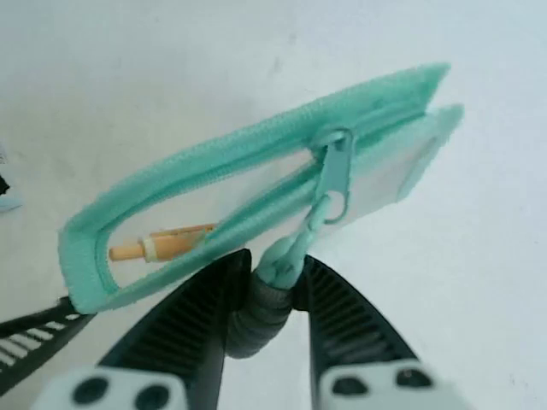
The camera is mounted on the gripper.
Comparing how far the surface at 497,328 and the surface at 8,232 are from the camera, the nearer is the surface at 8,232.
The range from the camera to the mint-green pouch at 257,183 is 32 cm.
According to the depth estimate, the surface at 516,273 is 35 cm from the camera.
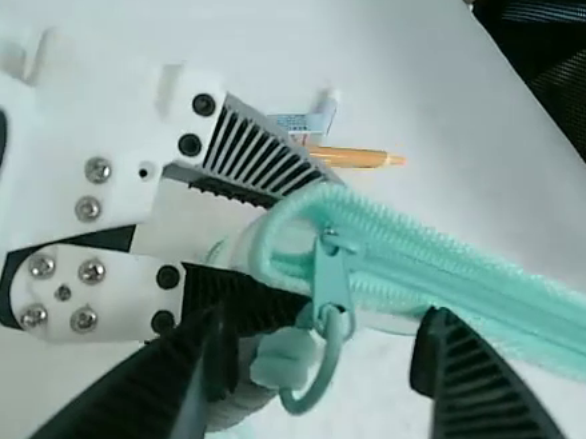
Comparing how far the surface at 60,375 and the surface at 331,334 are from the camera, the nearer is the surface at 331,334.
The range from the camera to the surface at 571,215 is 45 cm.
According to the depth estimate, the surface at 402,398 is 34 cm from the camera.
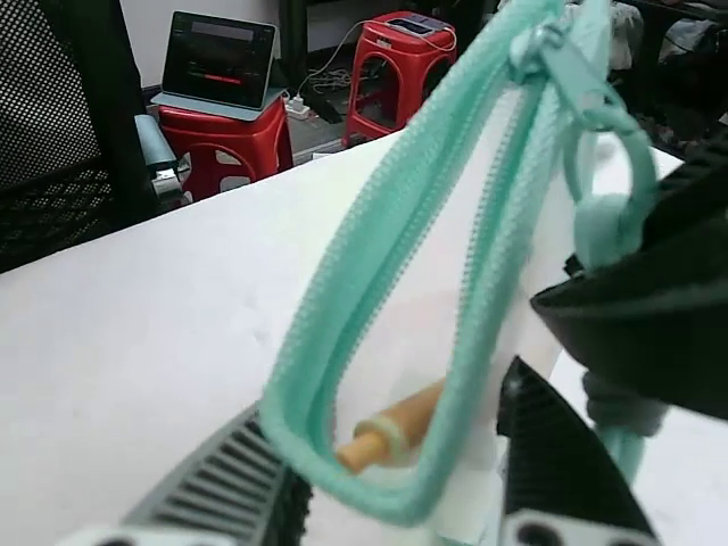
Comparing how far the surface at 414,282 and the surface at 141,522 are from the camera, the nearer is the surface at 141,522.
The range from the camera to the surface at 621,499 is 9 cm.
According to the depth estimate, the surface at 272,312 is 34 cm from the camera.
